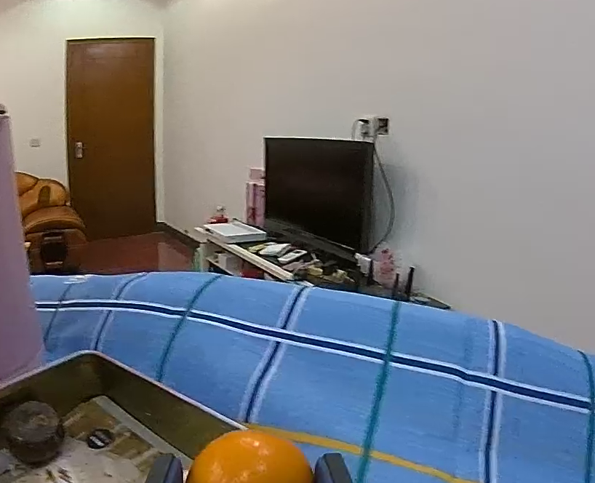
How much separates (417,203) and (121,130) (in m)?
3.332

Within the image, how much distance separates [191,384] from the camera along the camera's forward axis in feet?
0.938

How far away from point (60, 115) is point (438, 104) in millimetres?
3518

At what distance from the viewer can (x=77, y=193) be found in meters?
3.896

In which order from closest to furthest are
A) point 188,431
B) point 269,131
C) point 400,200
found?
point 188,431 < point 400,200 < point 269,131

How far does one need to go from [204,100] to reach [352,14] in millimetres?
1695

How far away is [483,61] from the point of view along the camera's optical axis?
4.410 feet

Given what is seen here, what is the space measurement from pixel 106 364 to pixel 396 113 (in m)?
1.656

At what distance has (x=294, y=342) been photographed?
30.7 centimetres

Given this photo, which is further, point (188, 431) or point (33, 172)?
point (33, 172)

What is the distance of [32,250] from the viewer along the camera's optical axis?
279.3 cm

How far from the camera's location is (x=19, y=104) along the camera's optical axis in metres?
3.456

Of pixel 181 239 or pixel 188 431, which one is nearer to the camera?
pixel 188 431

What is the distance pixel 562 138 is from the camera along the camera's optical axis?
1.145m

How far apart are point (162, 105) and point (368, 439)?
14.334 feet

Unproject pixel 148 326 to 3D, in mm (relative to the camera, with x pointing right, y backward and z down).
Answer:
(-117, -331, 65)

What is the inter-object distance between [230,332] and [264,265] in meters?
1.547

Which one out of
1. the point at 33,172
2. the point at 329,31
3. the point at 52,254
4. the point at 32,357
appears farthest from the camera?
the point at 33,172

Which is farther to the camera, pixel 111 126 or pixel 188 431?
pixel 111 126

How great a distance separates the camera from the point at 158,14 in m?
4.034

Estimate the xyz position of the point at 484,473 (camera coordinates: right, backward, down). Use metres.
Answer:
(0.115, -0.221, 0.128)

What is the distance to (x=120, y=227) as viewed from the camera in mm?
4192

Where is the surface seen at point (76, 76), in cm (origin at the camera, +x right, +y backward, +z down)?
(-199.9, -370.4, -169.2)
